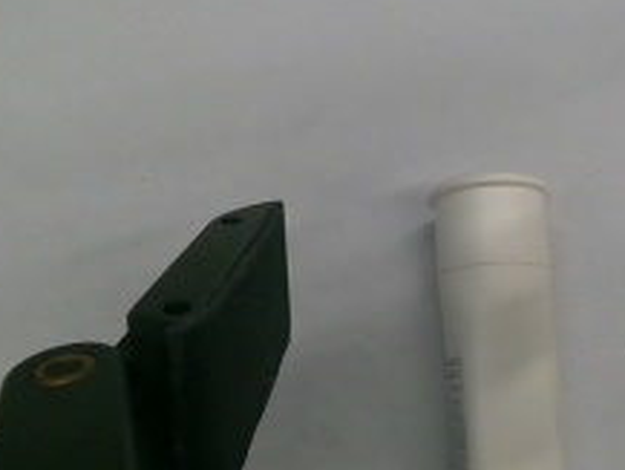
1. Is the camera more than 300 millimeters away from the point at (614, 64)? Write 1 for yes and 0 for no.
0
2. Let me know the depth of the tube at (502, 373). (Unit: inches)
4.8 inches
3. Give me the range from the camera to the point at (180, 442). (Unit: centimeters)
7.5 centimeters
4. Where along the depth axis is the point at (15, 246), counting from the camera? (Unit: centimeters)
14.7 centimeters
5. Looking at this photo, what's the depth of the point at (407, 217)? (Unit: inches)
5.8 inches
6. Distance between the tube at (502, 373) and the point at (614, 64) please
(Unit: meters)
0.094 meters
